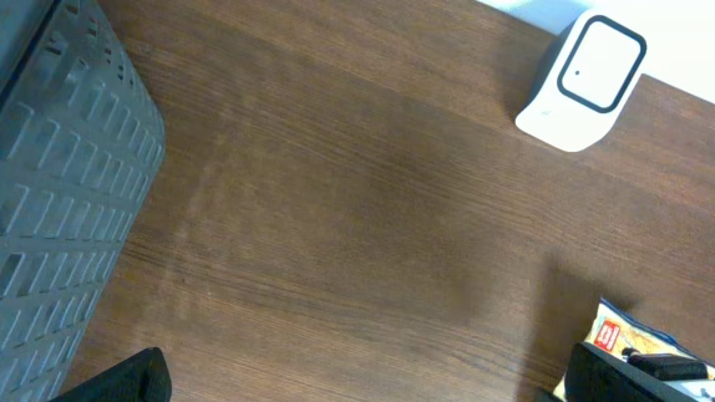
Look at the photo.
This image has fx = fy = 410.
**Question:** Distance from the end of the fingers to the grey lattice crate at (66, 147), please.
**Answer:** ~234 mm

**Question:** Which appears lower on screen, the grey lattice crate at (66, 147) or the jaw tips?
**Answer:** the jaw tips

